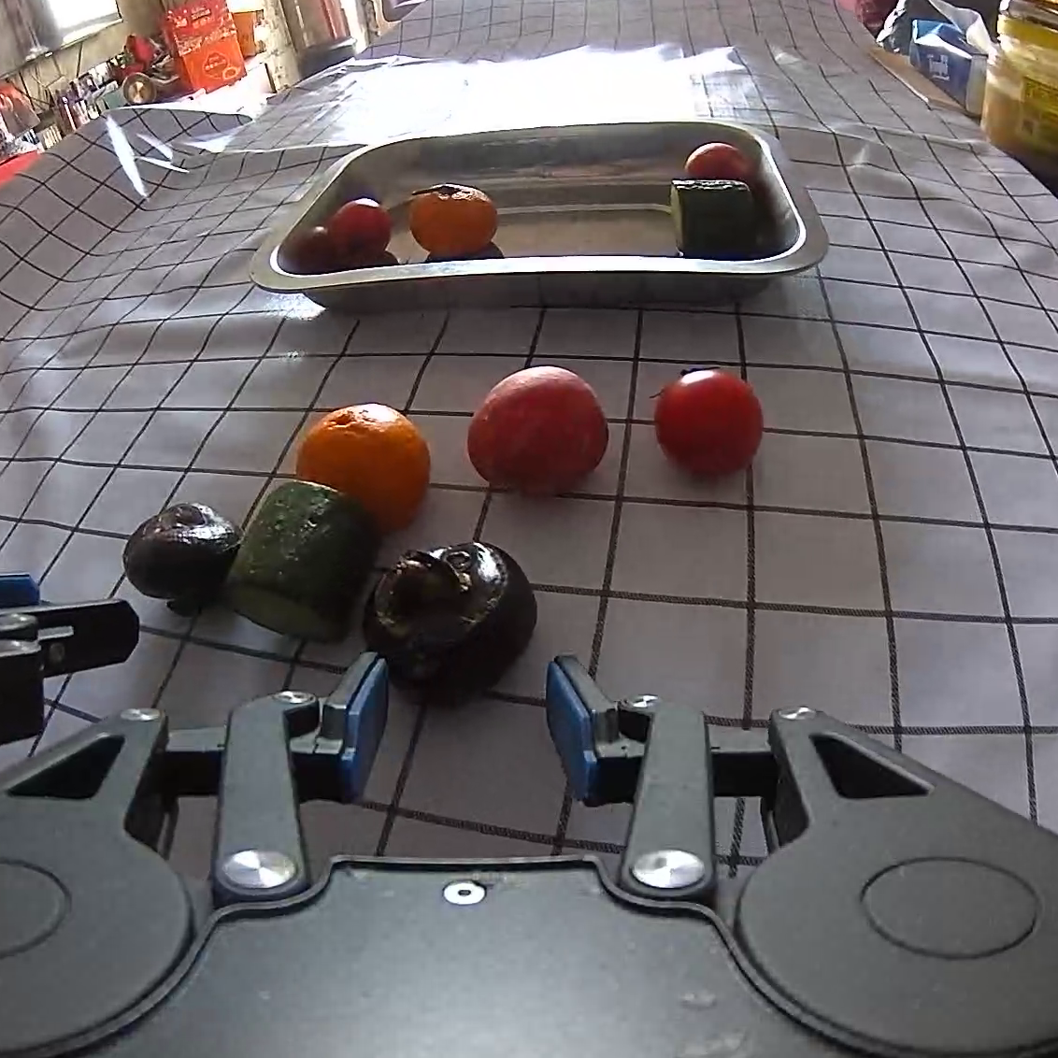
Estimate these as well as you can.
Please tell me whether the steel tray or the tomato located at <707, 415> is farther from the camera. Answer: the steel tray
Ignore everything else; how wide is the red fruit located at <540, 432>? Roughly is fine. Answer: approx. 39 mm
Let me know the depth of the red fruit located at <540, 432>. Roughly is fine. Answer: approx. 193 mm
